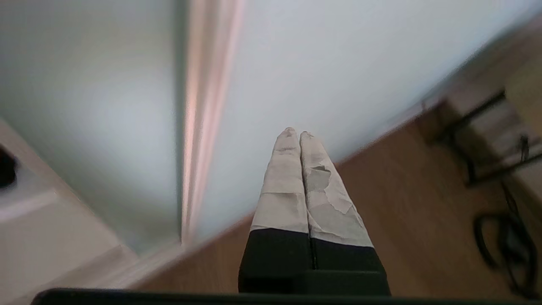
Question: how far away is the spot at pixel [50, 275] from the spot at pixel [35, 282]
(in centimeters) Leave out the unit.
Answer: 3.1

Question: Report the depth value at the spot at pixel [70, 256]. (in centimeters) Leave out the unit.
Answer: 69.0

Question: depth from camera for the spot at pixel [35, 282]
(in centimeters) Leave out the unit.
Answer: 67.9

